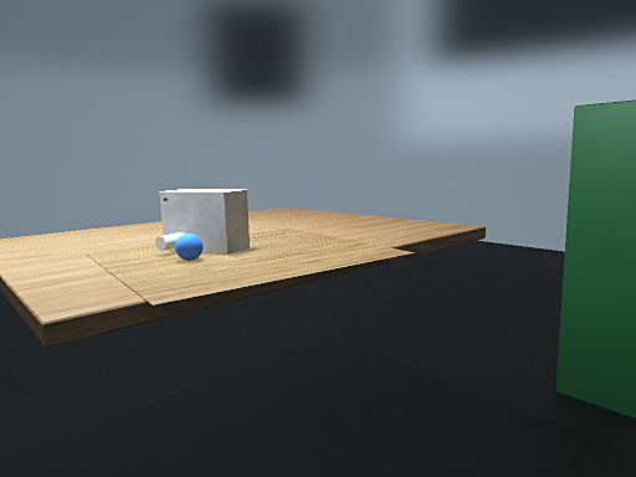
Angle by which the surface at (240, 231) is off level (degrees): 90 deg
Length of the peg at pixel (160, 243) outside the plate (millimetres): 53 millimetres
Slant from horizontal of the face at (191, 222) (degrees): 90 deg
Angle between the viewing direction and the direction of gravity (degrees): 80 deg
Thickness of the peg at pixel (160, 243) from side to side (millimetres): 26 millimetres
